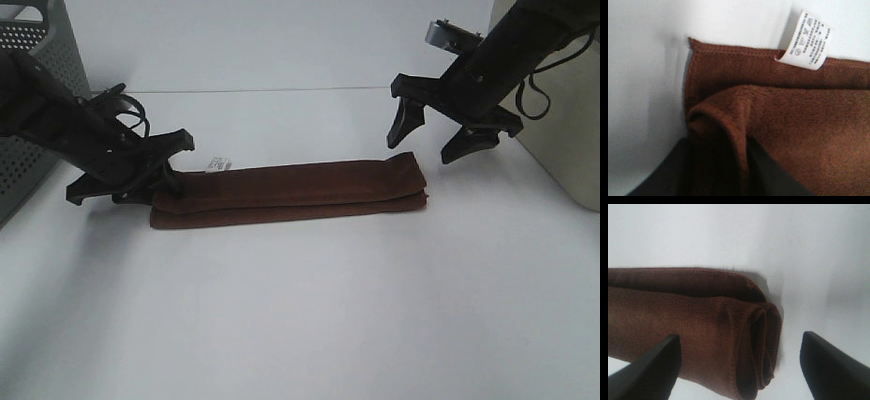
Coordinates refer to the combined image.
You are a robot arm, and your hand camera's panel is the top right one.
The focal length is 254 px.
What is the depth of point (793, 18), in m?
0.152
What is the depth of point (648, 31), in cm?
11.5
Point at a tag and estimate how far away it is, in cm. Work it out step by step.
Location: (807, 39)
Edges: (795, 65), (821, 21)
Apparent size = sqrt((821 - 795)^2 + (65 - 21)^2) = 51 px
Actual size ≈ 2.9 cm
Distance = focal length * actual size / apparent size = 254 * 2.9 / 51 = 14.4 cm
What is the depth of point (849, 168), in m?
0.149
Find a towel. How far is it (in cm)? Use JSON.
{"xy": [798, 116], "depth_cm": 13.4}
